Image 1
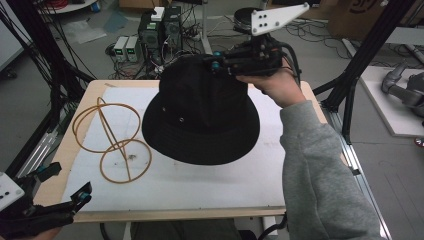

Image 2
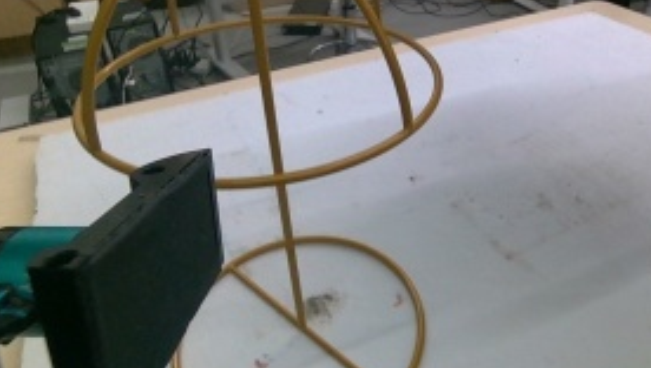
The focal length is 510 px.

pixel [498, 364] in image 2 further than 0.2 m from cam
Yes.
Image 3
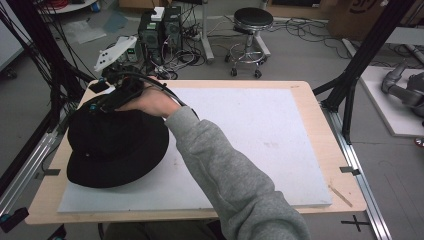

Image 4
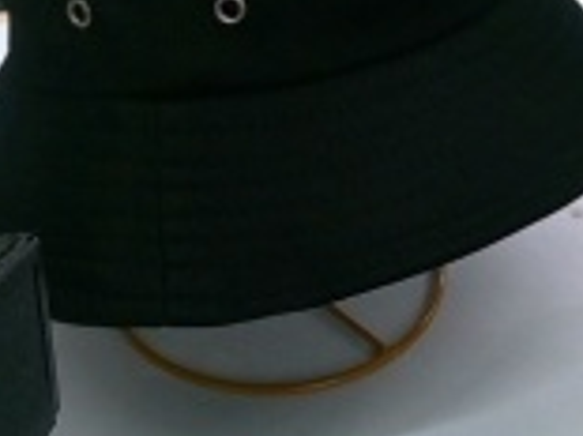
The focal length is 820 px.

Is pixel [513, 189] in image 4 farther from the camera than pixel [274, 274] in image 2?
No.
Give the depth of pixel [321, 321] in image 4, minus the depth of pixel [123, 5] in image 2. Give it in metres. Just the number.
-1.513
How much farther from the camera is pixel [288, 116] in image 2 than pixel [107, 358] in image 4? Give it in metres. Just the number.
0.207
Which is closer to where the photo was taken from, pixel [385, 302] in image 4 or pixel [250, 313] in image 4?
pixel [250, 313] in image 4
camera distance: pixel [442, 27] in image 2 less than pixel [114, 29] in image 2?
No.
